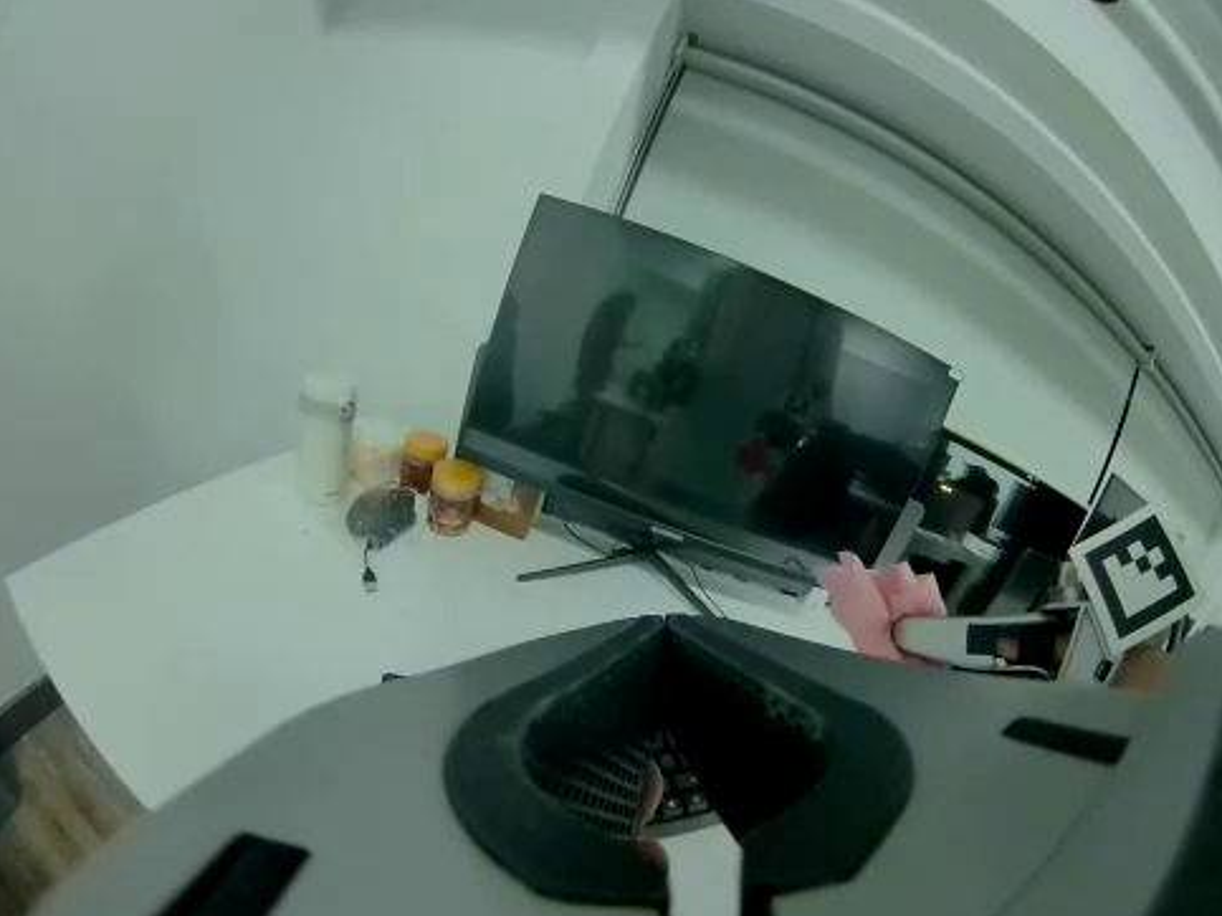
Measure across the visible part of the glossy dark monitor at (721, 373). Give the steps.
Actual size ≈ 34.9 cm
Edge pixels: (664, 527), (760, 271)
Size in pixels = √((760 − 664)² + (527 − 271)²) = 273 px
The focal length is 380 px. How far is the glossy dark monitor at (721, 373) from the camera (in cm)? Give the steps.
Depth = focal length × actual size / size in pixels = 380 × 34.9 / 273 = 48.6 cm
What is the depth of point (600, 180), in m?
0.621
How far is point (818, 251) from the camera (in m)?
0.785
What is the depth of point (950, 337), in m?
0.819
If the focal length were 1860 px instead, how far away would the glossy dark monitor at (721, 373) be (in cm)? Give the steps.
Depth = focal length × actual size / size in pixels = 1860 × 34.9 / 273 = 237.8 cm
